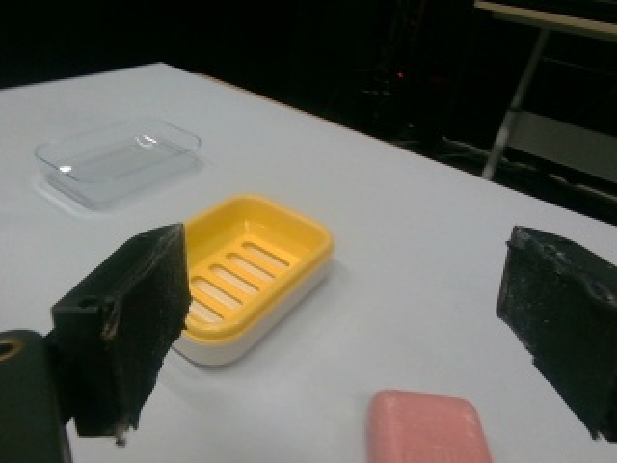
Q1. What is the depth value of the spot at pixel column 33, row 141? No need to be exact.
A1. Roughly 17 inches

Q2. What is the depth value of the soap seen at column 429, row 431? No need to be exact.
A2. Roughly 8 inches

Q3. What is the depth value of the spot at pixel column 473, row 215? No need to be exact.
A3. Roughly 17 inches

Q4. What is the depth value of the dish seen at column 245, row 271? No need to be exact.
A4. Roughly 12 inches

Q5. What is the depth value of the spot at pixel column 214, row 440? No need to be exact.
A5. Roughly 8 inches

Q6. What is the depth value of the spot at pixel column 598, row 444? No need to be exact.
A6. Roughly 9 inches

Q7. Need the farther of the spot at pixel column 268, row 164 and the spot at pixel column 29, row 188 from the camera.
A7. The spot at pixel column 268, row 164

